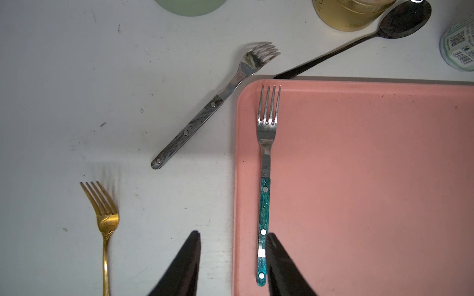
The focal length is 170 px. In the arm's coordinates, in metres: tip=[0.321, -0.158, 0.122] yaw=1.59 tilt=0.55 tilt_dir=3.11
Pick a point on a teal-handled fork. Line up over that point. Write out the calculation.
Teal-handled fork: at (265, 123)
Spot straight below the gripper: (231, 196)
Offset right in the image: about 0.043 m
Offset up in the image: about 0.083 m
Image right, in the arm's axes = (cos(yaw), sin(yaw)) = (cos(1.59), sin(1.59)) = (-0.019, 1.000)
Image up, in the arm's axes = (-sin(yaw), cos(yaw)) = (-1.000, -0.019)
Move = offset right * image right + offset up * image up = 0.043 * (-0.019, 1.000) + 0.083 * (-1.000, -0.019) = (-0.084, 0.041) m
Target = tip + move = (0.321, -0.158) + (-0.084, 0.041) = (0.237, -0.117) m
Distance to move = sqrt((-0.084)^2 + 0.041^2) = 0.093 m
Lined up before the move (within 0.02 m)? 0.093 >= 0.02, so no
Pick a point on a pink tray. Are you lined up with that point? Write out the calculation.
Pink tray: at (372, 196)
Spot straight below the gripper: (231, 196)
Offset right in the image: about 0.175 m
Offset up in the image: about -0.001 m
Image right, in the arm's axes = (cos(yaw), sin(yaw)) = (cos(1.59), sin(1.59)) = (-0.019, 1.000)
Image up, in the arm's axes = (-sin(yaw), cos(yaw)) = (-1.000, -0.019)
Move = offset right * image right + offset up * image up = 0.175 * (-0.019, 1.000) + (-0.001) * (-1.000, -0.019) = (-0.002, 0.175) m
Target = tip + move = (0.321, -0.158) + (-0.002, 0.175) = (0.319, 0.017) m
Distance to move = sqrt((-0.002)^2 + 0.175^2) = 0.175 m
Lined up (within 0.02 m)? 0.175 >= 0.02, so no
